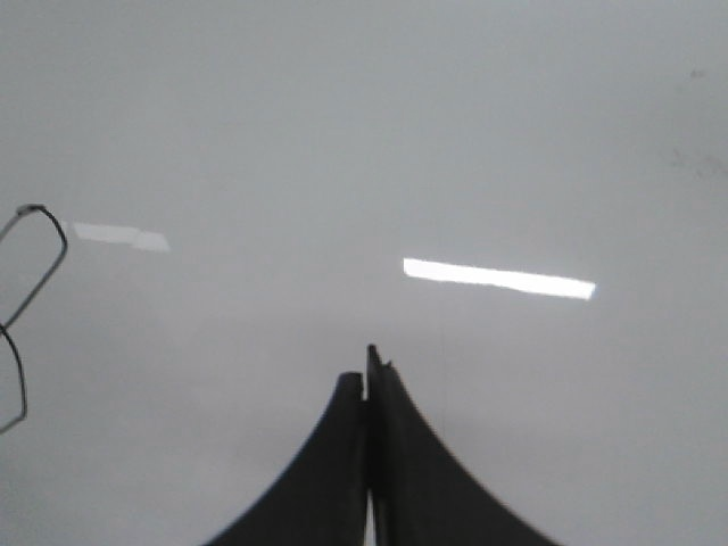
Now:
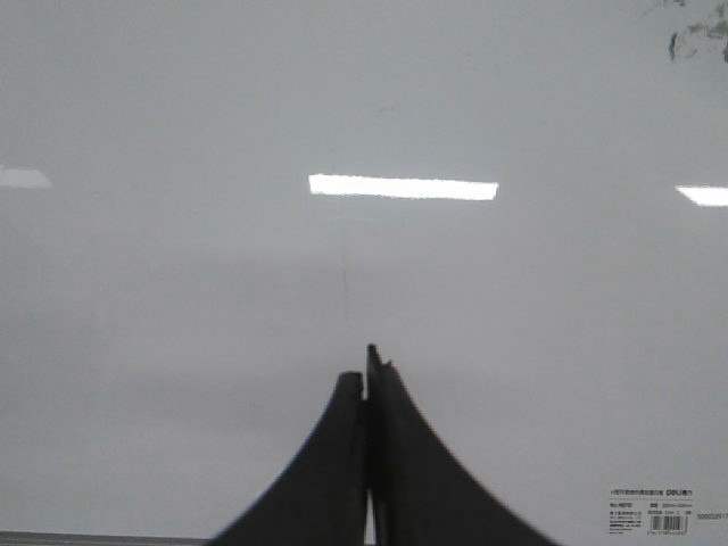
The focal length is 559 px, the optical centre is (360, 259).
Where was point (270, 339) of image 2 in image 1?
hidden
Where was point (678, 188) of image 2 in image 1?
out of view
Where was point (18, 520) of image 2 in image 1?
out of view
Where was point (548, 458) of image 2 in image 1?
out of view
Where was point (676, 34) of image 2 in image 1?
out of view
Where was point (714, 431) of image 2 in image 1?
out of view
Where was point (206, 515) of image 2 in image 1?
out of view
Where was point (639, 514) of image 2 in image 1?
out of view
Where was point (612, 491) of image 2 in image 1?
out of view
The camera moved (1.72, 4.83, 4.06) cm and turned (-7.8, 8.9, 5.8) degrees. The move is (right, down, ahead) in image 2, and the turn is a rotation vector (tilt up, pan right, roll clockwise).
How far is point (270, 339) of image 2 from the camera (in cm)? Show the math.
Same point in image 1: hidden, so can't triangulate
Estimated depth ≈ 31.5 cm
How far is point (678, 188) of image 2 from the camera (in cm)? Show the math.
Same point in image 1: out of view, so can't triangulate
Estimated depth ≈ 31.1 cm
